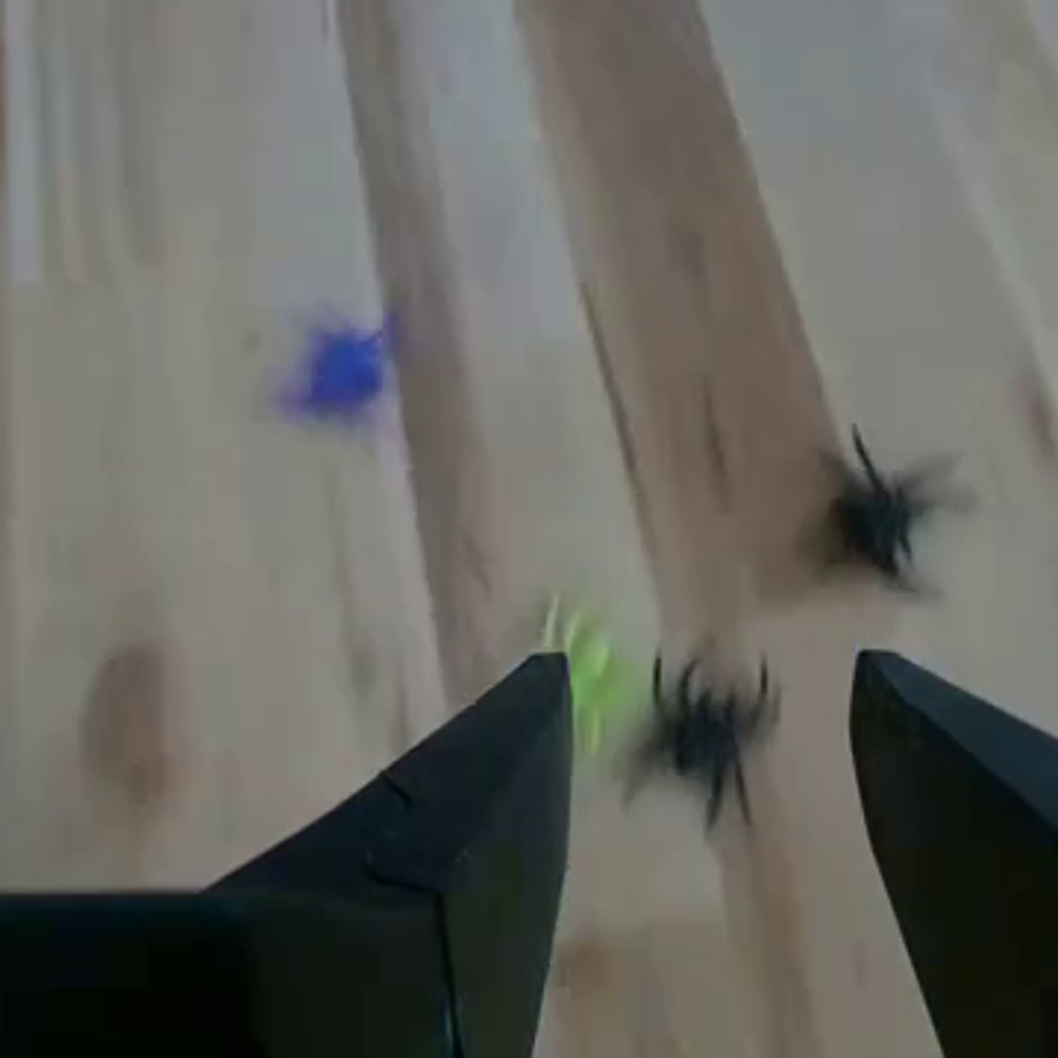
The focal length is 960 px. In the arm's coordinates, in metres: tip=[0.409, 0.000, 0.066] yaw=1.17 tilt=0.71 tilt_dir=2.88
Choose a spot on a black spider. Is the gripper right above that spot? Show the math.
Black spider: at (706, 724)
Going straight down, the gripper lands at: (739, 758)
Gap right in the picture ~ -0.006 m
Gap up in the picture ~ 0.006 m
Picture right, in the arm's axes = (cos(yaw), sin(yaw)) = (cos(1.17), sin(1.17)) = (0.390, 0.921)
Picture up, in the arm's axes = (-sin(yaw), cos(yaw)) = (-0.921, 0.390)
Move = gap right * picture right + gap up * picture up = -0.006 * (0.390, 0.921) + 0.006 * (-0.921, 0.390) = (-0.008, -0.003) m
Goal = tip + move = (0.409, 0.000) + (-0.008, -0.003) = (0.401, -0.003) m
Distance to move = sqrt((-0.008)**2 + (-0.003)**2) = 0.009 m
Lined up (within 0.02 m)? 0.009 < 0.02, so yes
